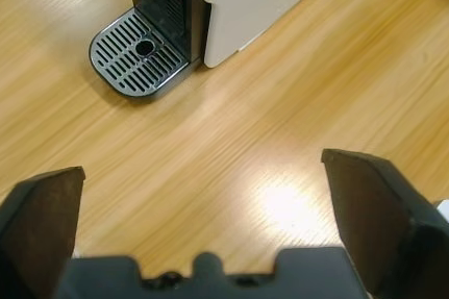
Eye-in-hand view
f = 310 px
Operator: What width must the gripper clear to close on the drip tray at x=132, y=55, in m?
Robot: 0.087m
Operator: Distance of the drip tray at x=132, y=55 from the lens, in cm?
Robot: 30.9cm
